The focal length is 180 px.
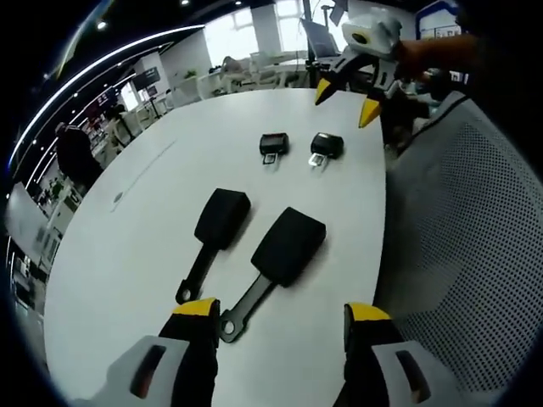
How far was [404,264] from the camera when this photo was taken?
0.541 feet

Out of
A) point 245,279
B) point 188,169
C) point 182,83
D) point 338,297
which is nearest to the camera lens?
point 338,297

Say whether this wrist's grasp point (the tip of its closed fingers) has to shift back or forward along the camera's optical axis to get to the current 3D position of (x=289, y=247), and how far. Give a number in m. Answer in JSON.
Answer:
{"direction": "forward", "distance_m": 0.062}

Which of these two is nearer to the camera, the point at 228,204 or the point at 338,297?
the point at 338,297

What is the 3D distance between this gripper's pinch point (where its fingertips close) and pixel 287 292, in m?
0.066

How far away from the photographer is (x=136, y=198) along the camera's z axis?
313 millimetres

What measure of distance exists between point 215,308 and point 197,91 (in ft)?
11.960

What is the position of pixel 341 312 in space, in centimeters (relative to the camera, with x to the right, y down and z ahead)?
(6.3, 9.8, 15.6)

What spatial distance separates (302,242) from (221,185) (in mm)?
178

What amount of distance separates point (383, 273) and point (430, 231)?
3.05 inches

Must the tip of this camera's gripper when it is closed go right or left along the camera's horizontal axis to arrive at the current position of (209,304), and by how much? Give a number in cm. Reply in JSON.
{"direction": "left", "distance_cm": 4.6}

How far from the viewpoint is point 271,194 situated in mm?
257

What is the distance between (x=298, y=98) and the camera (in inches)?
19.28

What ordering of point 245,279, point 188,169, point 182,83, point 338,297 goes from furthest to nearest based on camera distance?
point 182,83 > point 188,169 > point 245,279 > point 338,297

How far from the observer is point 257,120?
41.0 centimetres

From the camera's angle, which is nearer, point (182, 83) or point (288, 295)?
point (288, 295)

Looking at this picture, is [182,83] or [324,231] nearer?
[324,231]

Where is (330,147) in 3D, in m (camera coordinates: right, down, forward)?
(0.085, -0.114, 0.277)

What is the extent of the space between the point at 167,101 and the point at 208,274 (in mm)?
3612

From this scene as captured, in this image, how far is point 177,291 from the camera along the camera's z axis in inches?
7.10

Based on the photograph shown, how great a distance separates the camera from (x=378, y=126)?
345 millimetres

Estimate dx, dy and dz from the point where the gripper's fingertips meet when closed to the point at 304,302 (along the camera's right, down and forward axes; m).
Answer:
(0.022, 0.031, 0.053)

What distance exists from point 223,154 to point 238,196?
0.164 metres

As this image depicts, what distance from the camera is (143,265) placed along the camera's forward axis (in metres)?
0.214

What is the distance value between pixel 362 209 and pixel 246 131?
1.010ft

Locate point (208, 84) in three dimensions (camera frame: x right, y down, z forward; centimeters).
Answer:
(-137.0, -251.6, 257.5)

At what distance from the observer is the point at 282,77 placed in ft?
5.978
